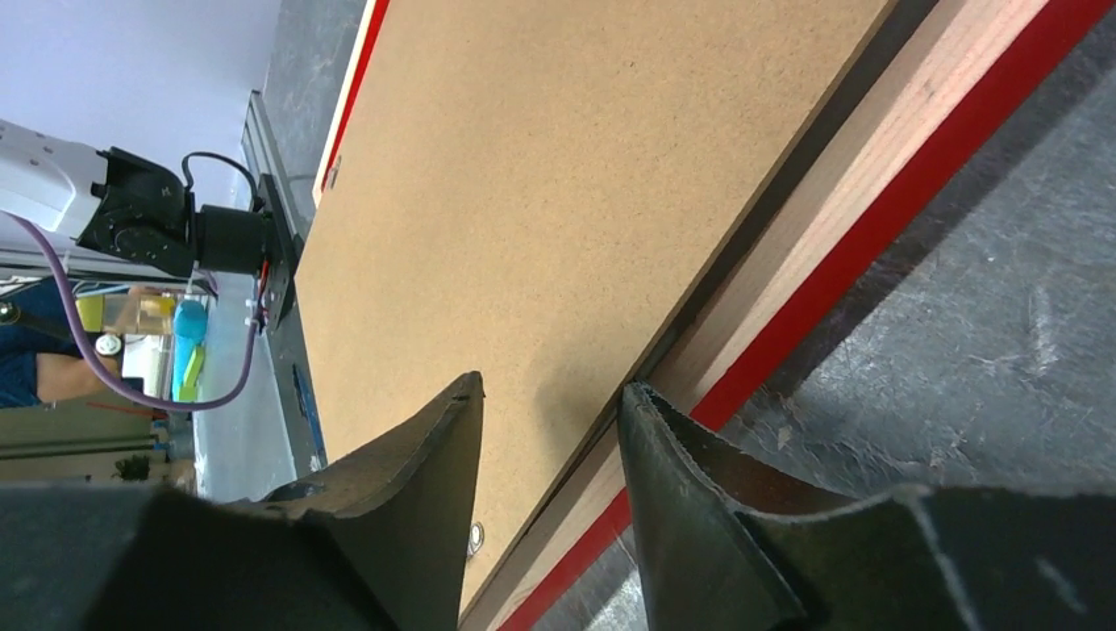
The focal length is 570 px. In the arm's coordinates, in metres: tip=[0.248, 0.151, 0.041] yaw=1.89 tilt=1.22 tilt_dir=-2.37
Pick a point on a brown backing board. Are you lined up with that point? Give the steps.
Brown backing board: at (571, 132)
Going straight down, the gripper lands at: (578, 383)
Error right in the picture ≈ -0.007 m
Error up in the picture ≈ 0.076 m
Picture right, in the arm's axes = (cos(yaw), sin(yaw)) = (cos(1.89), sin(1.89)) = (-0.314, 0.949)
Picture up, in the arm's axes = (-sin(yaw), cos(yaw)) = (-0.949, -0.314)
Move = error right · picture right + error up · picture up = -0.007 · (-0.314, 0.949) + 0.076 · (-0.949, -0.314) = (-0.070, -0.031) m
Target = tip + move = (0.248, 0.151) + (-0.070, -0.031) = (0.178, 0.120) m
Distance to move = √((-0.070)² + (-0.031)²) = 0.077 m
Lined up (within 0.02 m)? 0.077 ≥ 0.02, so no
